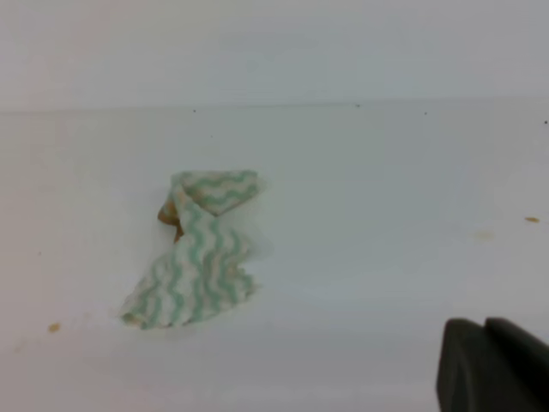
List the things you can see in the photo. I can see a crumpled cloth with wavy stripes, a white surface with a few small marks, and part of a dark object at the lower right edge.
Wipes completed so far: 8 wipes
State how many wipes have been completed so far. 8 wipes have been completed so far.
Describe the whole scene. A crumpled cloth with pale green and off-white wavy stripes lies on the left side of a mostly bare white surface. A few small brownish marks and dark specks are scattered around, and a dark rounded object, probably part of the gripper, pokes in at the lower right corner.
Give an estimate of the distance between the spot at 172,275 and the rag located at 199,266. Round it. 0.02 m
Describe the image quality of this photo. The photo is rather soft and low in detail, with fairly even lighting.
